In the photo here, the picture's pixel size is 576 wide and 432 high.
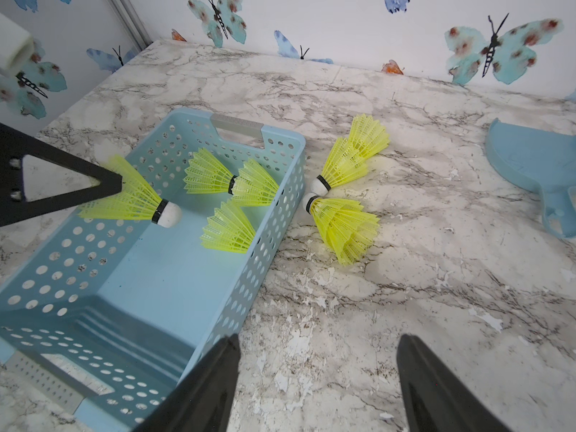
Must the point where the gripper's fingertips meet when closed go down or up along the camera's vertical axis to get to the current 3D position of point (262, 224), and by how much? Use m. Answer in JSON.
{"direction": "up", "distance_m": 0.042}

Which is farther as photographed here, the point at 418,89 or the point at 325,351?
the point at 418,89

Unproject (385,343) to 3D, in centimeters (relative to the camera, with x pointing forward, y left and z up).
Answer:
(24.3, -10.2, -12.3)

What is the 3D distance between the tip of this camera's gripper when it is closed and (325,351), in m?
0.18

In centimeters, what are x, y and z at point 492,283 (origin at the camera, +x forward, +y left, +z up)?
(25.1, -23.1, -7.1)

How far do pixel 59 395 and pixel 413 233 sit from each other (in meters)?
0.35

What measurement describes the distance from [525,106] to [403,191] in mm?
279

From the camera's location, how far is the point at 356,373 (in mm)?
235

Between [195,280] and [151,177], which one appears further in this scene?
[151,177]

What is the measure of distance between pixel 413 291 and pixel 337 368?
4.46 inches

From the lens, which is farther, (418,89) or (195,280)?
(418,89)

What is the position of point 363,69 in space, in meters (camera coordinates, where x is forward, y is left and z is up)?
(0.482, -0.157, 0.281)

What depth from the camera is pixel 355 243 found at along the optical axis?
0.28 metres

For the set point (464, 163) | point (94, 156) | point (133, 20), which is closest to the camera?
point (464, 163)

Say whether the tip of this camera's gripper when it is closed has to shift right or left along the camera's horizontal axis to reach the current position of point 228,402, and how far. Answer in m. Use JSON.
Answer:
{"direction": "left", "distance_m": 0.031}

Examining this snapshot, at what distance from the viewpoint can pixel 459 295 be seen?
251mm

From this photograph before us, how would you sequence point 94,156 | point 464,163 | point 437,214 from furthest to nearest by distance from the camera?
1. point 94,156
2. point 464,163
3. point 437,214

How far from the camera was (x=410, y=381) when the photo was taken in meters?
0.08

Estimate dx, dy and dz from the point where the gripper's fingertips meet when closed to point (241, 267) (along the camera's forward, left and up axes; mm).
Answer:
(125, 50, 8)

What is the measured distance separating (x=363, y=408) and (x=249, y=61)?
616 mm

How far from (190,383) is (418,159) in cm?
37.9

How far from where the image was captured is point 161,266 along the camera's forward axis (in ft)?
1.07

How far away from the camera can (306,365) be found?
0.810ft

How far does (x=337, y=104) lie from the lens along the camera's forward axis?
44.0 centimetres

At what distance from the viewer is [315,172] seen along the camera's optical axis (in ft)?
1.21

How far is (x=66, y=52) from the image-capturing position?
0.58 m

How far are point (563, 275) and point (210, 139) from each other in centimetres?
46.5
